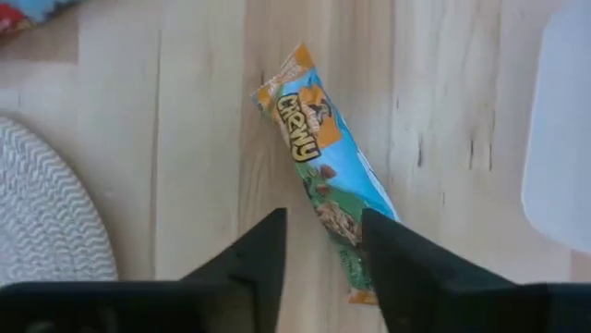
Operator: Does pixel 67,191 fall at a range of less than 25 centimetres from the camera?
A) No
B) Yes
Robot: B) Yes
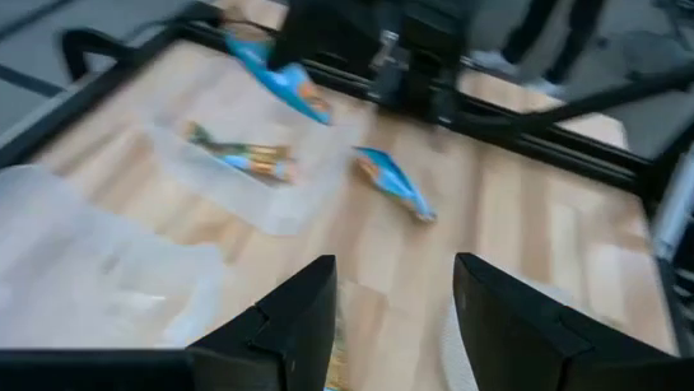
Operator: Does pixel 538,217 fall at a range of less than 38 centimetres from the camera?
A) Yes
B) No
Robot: B) No
